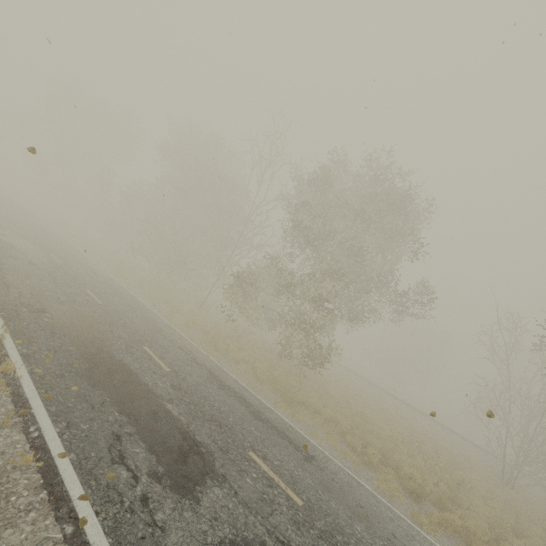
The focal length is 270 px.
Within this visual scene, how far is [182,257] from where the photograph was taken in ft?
75.8

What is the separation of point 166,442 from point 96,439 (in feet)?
4.13

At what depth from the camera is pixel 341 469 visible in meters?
8.25

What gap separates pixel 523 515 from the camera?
12.3 metres

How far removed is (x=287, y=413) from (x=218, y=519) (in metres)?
7.04

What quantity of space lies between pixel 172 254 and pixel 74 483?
66.8 feet

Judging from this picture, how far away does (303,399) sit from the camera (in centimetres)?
1292

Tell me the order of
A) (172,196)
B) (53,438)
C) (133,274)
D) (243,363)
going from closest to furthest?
(53,438) → (243,363) → (133,274) → (172,196)

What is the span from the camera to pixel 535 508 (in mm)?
15531

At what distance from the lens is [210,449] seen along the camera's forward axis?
5777 millimetres

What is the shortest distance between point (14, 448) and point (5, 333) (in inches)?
132

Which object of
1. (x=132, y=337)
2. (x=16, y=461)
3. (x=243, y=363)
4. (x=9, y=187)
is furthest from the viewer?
(x=9, y=187)

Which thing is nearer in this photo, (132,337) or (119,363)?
(119,363)

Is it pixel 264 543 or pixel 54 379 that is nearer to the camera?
pixel 264 543

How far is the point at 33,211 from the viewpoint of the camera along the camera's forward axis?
2908 centimetres

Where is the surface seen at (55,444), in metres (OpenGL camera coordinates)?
(-3.32, -2.62, -4.18)

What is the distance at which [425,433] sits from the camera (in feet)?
70.5

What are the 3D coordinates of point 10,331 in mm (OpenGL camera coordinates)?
(-6073, -1353, -6320)

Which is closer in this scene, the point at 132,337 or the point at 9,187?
the point at 132,337

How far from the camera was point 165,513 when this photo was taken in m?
3.96
